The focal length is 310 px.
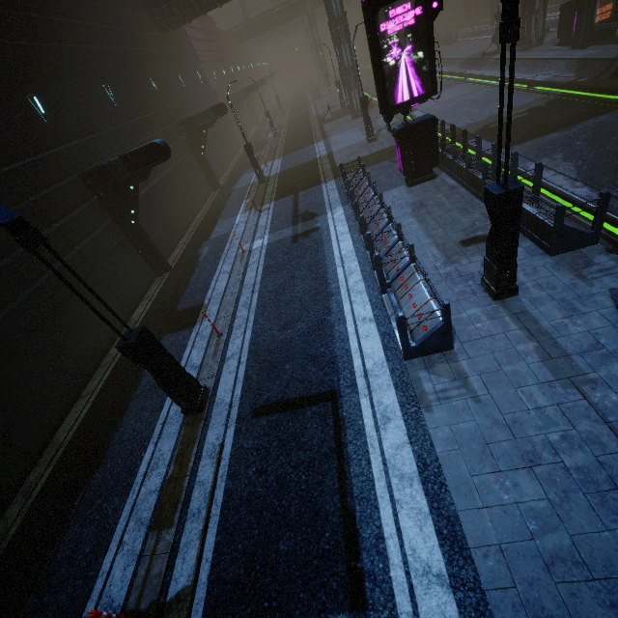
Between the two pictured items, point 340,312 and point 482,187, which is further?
point 482,187

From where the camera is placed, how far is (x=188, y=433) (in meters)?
7.04

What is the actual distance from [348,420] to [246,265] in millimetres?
8361

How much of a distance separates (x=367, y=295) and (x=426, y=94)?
7.95m

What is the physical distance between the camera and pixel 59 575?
5613 millimetres

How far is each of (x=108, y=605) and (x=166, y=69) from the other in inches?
1161

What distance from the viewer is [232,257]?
13.6 meters

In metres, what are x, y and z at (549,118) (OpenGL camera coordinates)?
(12.35, 9.78, -15.84)

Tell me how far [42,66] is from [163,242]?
25.3 feet

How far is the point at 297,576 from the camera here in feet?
14.5

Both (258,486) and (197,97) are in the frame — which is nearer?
(258,486)

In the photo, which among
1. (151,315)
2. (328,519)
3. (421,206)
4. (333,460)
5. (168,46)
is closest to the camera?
(328,519)

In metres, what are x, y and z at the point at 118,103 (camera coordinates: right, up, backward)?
(-9.80, 10.55, -15.88)

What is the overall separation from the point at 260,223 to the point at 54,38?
426 inches

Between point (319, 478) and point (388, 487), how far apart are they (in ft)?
3.88

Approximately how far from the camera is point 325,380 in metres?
6.86

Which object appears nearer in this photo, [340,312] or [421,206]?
[340,312]

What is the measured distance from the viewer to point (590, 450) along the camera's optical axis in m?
4.38

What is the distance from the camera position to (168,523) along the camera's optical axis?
222 inches

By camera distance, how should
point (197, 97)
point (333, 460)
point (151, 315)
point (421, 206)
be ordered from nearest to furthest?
1. point (333, 460)
2. point (421, 206)
3. point (151, 315)
4. point (197, 97)

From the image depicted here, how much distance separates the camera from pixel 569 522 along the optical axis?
12.8 ft

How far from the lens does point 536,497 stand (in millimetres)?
4199

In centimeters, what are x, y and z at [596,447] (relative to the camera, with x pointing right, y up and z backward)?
(408, -197, -439)
